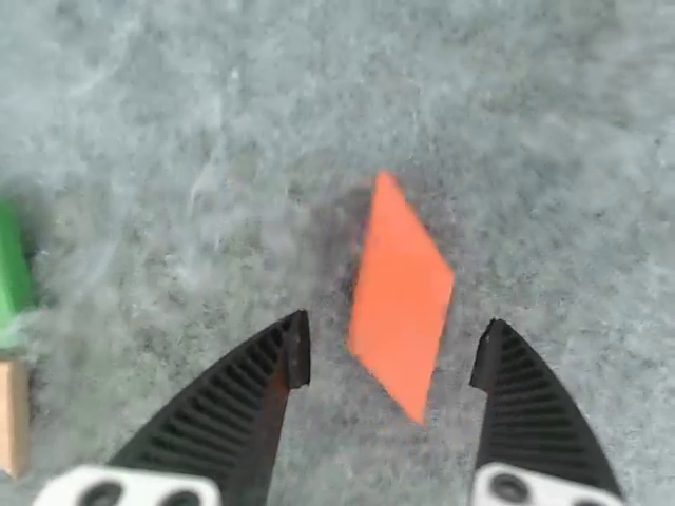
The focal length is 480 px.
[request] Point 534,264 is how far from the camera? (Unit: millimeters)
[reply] 148 mm.
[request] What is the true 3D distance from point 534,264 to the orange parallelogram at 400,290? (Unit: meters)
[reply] 0.049 m.
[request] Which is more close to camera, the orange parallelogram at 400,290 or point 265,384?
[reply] Point 265,384.
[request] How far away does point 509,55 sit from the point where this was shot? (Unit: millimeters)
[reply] 132 mm.
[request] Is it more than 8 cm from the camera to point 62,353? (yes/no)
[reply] Yes.
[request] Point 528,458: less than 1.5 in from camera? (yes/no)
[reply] No.
